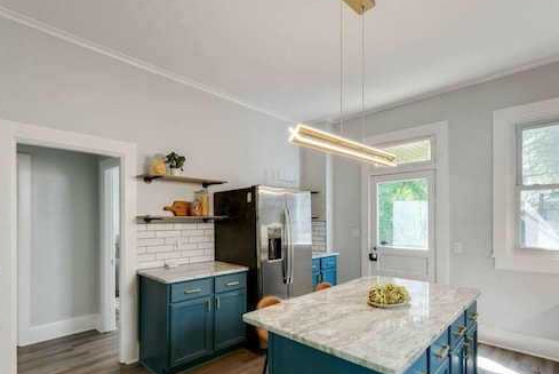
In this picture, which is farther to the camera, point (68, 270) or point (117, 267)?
point (117, 267)

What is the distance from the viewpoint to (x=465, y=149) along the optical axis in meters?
3.90

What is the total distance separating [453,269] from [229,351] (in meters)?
2.83

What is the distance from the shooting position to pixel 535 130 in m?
3.56

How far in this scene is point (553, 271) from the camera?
3263 mm

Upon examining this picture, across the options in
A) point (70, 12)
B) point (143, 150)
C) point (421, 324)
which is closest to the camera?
point (421, 324)

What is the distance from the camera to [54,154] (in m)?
3.61

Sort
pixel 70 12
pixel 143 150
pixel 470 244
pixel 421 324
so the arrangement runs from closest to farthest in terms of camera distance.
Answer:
pixel 421 324, pixel 70 12, pixel 143 150, pixel 470 244

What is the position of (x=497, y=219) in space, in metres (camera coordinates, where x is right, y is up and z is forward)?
(2.40, -0.37, 3.61)

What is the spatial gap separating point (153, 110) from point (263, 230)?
1.73 meters

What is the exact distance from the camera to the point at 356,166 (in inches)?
190

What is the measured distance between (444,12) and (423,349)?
2.47 metres

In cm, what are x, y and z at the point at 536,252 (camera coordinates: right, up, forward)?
(266, -70, 340)

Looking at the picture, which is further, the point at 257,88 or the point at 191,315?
the point at 257,88

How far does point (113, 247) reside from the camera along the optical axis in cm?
377

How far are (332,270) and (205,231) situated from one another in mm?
2018

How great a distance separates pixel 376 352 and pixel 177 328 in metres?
1.99

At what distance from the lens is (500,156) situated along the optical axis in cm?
365

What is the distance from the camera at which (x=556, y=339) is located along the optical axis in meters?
3.20

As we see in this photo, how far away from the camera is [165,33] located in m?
2.69

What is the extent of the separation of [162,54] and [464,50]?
2876 mm

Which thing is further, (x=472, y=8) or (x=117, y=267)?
(x=117, y=267)

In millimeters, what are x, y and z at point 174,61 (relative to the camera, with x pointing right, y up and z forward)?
(-1071, 1253, 3147)
